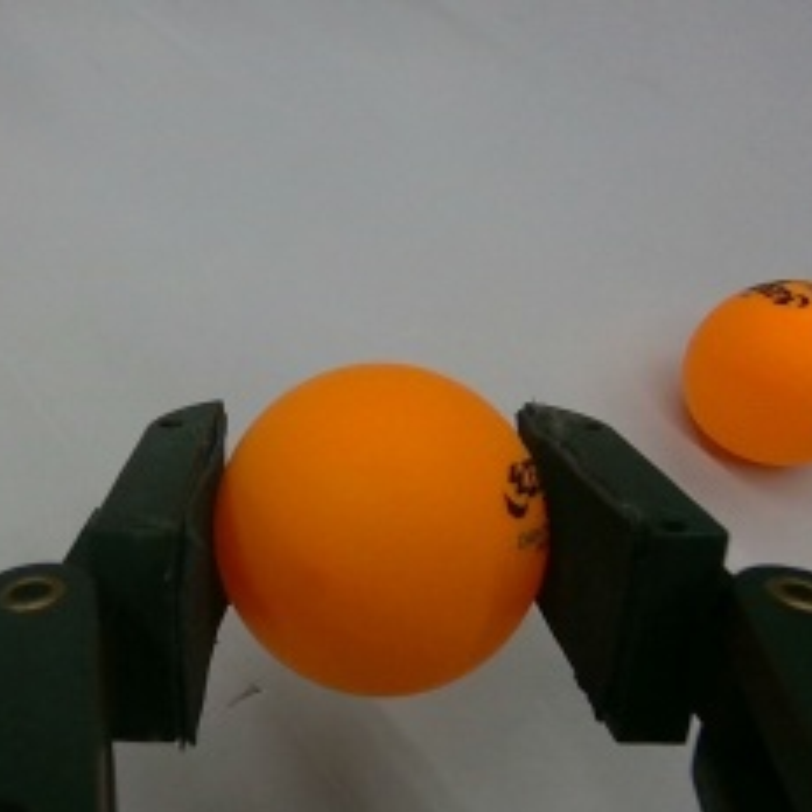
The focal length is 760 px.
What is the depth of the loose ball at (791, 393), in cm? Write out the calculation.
Real size ≈ 3.9 cm
Edge pixels: (791, 281), (791, 467)
Apparent size = 467 - 281 = 186 px
Distance = focal length × real size / apparent size = 760 × 3.9 / 186 = 15.9 cm
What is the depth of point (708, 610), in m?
0.066
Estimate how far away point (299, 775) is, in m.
0.126
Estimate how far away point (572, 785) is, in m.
0.129
